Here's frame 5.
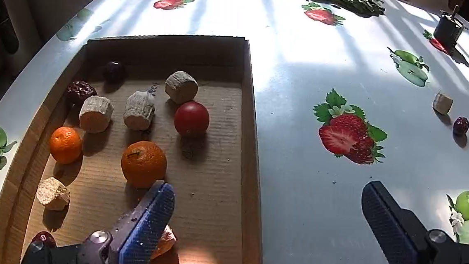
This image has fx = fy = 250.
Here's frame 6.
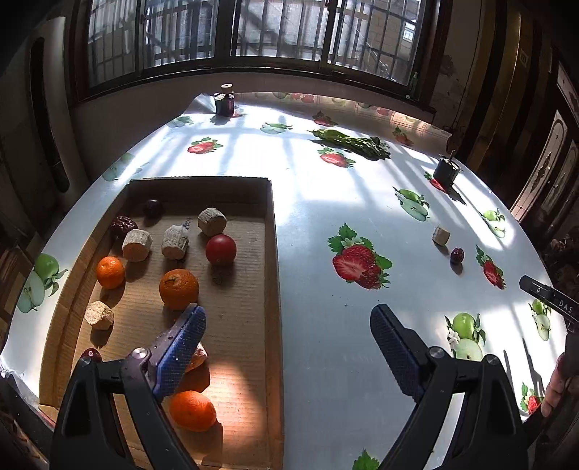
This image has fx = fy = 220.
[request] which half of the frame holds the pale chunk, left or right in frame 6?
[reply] left
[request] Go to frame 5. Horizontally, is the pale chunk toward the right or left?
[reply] left
